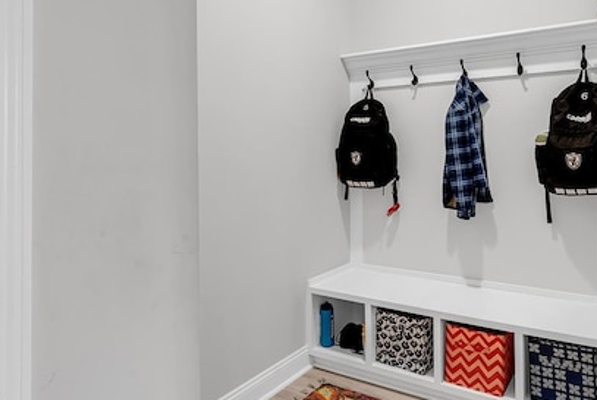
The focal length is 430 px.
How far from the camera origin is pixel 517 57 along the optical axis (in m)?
2.09

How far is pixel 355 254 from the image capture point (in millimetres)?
2806

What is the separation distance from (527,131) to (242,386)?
6.16 ft

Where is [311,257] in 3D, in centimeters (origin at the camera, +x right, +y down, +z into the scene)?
(9, 32, 249)

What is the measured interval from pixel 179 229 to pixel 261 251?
1.11 m

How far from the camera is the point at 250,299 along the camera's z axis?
2.12 metres

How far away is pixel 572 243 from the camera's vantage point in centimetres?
203

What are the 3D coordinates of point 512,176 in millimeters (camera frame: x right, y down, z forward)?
(1155, -124, 2189)

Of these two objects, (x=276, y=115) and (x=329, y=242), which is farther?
(x=329, y=242)

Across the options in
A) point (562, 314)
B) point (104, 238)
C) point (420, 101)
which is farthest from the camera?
point (420, 101)

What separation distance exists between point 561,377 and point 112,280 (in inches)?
71.0

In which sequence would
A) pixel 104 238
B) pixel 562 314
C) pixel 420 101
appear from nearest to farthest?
pixel 104 238
pixel 562 314
pixel 420 101

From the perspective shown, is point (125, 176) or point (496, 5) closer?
point (125, 176)

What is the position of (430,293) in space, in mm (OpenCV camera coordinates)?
(711, 497, 2287)

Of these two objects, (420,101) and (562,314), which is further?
(420,101)

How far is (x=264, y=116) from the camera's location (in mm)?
2162

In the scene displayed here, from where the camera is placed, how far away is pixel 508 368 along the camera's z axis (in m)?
1.94

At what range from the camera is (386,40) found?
2.63 meters

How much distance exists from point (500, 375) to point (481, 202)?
855 mm

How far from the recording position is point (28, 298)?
839mm

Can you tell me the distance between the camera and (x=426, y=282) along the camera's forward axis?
2478mm

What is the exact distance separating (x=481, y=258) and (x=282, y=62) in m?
1.53

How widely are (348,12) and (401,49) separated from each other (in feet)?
1.89
